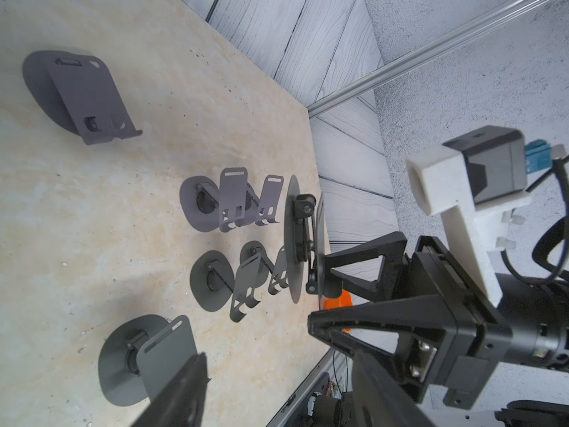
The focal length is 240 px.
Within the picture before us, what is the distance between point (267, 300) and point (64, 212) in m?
0.340

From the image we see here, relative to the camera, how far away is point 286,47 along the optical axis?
0.603 meters

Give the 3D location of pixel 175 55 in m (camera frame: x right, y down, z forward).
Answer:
(-0.171, -0.230, 0.379)

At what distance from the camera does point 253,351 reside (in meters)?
0.400

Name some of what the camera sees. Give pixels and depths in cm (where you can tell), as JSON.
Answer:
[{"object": "worktop", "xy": [36, 229], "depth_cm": 20.2}, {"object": "orange bowl", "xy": [337, 305]}, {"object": "phone stand", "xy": [294, 240], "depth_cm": 18.0}]

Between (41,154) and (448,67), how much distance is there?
869 millimetres

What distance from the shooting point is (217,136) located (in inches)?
16.81

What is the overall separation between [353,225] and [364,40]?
0.488 metres

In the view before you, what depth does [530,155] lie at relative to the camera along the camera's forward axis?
0.123 metres

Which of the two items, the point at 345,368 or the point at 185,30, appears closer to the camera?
the point at 185,30

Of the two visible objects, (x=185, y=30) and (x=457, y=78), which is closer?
(x=185, y=30)

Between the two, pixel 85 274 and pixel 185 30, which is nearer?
pixel 85 274

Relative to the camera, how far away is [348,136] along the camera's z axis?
799mm

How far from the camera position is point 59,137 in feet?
0.756

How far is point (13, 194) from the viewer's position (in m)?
0.194

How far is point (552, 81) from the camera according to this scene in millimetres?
573

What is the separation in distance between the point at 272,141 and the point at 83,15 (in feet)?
1.246

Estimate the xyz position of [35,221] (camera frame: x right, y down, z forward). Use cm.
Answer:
(-22.2, 0.7, 20.3)
